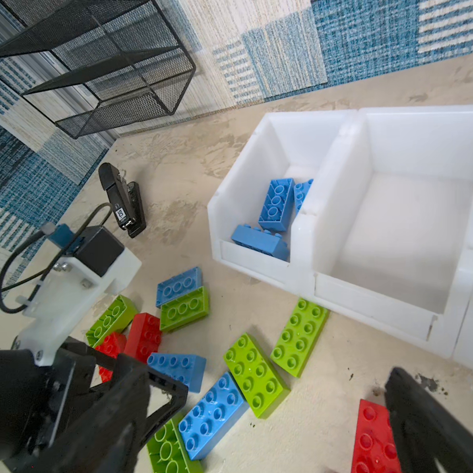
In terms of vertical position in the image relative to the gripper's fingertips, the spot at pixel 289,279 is further up.
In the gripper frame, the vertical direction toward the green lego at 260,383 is down.
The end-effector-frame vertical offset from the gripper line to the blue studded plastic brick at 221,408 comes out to 14.8 cm down.
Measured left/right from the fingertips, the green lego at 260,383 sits 0.5 cm left.
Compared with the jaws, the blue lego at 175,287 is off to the left.
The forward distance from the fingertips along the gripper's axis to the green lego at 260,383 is 9.5 cm.
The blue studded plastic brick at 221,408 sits 23.8 cm from the camera.
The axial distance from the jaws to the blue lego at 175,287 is 22.5 cm.
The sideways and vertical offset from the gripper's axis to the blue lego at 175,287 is 11.8 cm left and 12.7 cm down.
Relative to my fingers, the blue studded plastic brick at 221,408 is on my left.
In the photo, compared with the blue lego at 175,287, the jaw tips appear lower.
